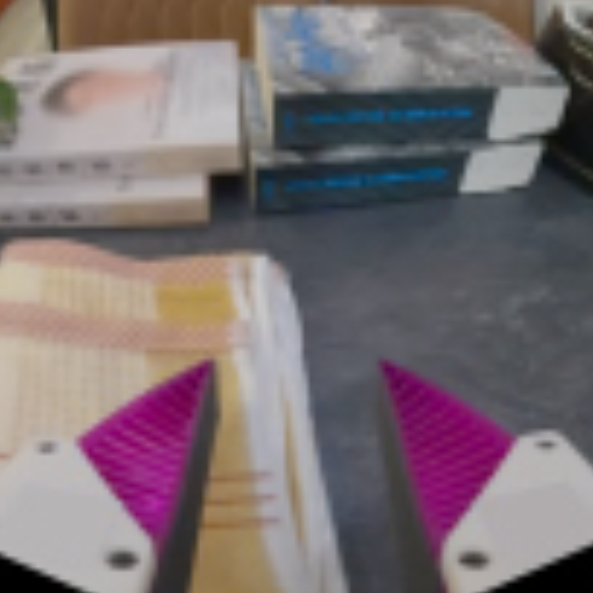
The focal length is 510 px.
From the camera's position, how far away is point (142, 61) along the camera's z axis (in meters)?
0.36

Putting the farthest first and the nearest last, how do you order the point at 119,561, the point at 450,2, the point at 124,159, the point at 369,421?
1. the point at 450,2
2. the point at 124,159
3. the point at 369,421
4. the point at 119,561

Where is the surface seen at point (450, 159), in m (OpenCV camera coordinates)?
(0.103, -0.087, 0.319)

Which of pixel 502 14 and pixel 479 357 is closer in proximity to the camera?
pixel 479 357

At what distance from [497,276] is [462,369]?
7.3cm

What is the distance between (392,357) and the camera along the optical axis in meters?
0.27

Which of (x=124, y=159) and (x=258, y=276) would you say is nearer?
(x=258, y=276)

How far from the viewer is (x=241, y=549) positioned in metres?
0.17

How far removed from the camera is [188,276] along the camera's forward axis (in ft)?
0.82

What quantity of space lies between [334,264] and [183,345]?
117mm

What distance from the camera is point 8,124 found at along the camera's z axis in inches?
11.96

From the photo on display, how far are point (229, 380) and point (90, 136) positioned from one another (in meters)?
0.19

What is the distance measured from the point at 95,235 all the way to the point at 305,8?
0.23 metres

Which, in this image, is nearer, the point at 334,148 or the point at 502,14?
the point at 334,148

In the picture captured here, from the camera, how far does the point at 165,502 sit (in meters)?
0.09

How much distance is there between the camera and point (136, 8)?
65.3 centimetres

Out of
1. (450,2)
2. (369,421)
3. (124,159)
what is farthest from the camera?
(450,2)

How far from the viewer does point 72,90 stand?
0.33 meters

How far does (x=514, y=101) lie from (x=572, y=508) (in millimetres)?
284

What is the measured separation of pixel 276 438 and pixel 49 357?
101 mm

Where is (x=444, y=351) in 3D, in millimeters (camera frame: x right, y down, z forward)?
(80, 33, 269)

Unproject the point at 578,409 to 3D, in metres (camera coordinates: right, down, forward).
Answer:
(0.151, 0.071, 0.243)

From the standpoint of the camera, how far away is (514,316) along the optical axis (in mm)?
282
